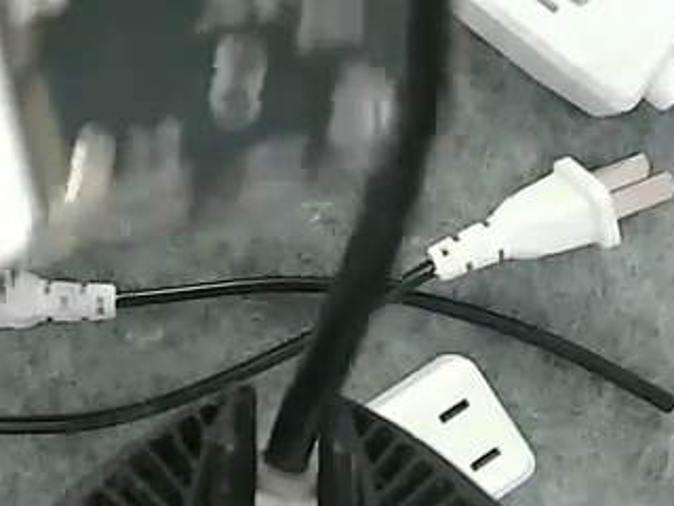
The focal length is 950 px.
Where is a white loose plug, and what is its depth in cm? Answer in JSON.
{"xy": [557, 211], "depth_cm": 19.7}
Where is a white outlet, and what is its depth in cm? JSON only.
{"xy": [571, 17], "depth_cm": 19.7}
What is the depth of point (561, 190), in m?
0.202
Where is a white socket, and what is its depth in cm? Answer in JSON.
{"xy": [451, 424], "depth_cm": 19.5}
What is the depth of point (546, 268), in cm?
21.6
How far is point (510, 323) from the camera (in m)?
0.211
